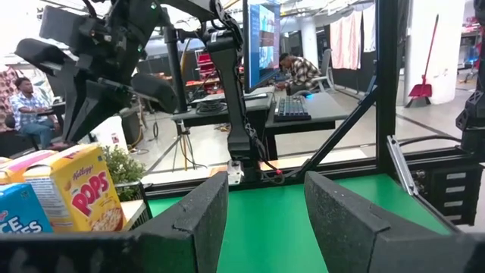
<question>To aim at the blue cereal box at (23, 215), where should the TCP go, across and up or down? Answer in a sentence.</question>
<answer>Move the gripper 209mm to the left and 84mm down.</answer>
<question>Tell me the distance from the viewpoint to the blue cereal box at (23, 215). Tell me briefly.</question>
<answer>Estimated at 218mm.</answer>
